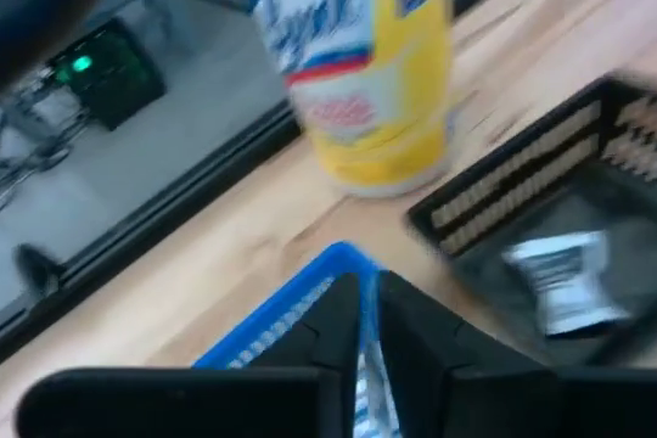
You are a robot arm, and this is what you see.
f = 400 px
Does the black tray at (607, 168) need to move down or up in the image so that it reaches the white packet?

down

Quick check: does the white packet need to move right to match the stationary gripper's horizontal position?

no

right or left: which way should the black tray at (607, 168) be moved, in this photo, to come into line with the gripper?

left

